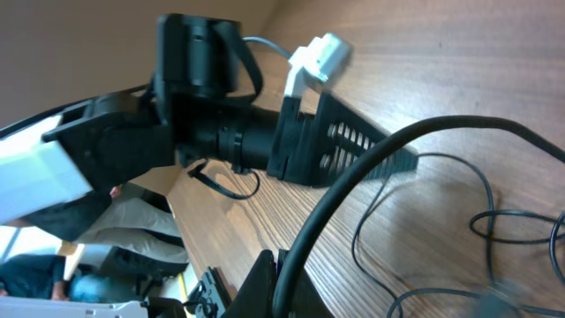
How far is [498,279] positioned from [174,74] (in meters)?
0.334

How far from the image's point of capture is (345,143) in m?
0.204

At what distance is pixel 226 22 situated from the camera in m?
0.225

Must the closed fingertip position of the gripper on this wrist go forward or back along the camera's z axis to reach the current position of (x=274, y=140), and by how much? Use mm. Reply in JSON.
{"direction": "forward", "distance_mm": 116}

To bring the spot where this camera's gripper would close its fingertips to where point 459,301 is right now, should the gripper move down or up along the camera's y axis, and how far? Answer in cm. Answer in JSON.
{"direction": "down", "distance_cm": 10.2}

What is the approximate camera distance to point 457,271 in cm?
28.0

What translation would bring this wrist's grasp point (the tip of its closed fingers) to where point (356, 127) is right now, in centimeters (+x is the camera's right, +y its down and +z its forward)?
(5.2, -5.5, 9.7)

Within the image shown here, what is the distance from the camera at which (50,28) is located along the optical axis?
1.984 ft

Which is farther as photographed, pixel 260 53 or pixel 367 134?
pixel 260 53

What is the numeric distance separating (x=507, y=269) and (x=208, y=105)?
0.304 meters

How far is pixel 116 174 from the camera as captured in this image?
0.223m

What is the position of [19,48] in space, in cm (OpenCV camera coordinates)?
(-54.0, -22.9, 59.1)

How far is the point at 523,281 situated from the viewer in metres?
0.245

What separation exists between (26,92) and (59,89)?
60mm

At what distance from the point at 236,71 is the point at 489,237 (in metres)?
0.284

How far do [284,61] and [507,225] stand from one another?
541mm

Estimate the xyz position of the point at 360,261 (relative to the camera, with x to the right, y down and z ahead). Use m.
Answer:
(0.101, 0.129, 0.355)

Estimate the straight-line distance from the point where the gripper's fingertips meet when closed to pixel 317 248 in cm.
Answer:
33.3

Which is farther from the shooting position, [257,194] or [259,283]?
[257,194]

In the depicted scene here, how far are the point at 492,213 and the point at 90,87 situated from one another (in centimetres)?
79.6

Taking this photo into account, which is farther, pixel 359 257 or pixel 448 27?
pixel 448 27

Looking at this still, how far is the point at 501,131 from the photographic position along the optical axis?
0.298 meters

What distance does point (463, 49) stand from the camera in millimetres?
364

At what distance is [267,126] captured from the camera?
0.239 metres

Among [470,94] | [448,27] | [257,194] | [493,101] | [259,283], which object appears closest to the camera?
[259,283]

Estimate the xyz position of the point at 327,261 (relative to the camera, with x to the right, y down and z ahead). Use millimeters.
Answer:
(65, 140, 390)

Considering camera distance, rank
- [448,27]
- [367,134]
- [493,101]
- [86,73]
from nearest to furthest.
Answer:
[367,134]
[493,101]
[448,27]
[86,73]
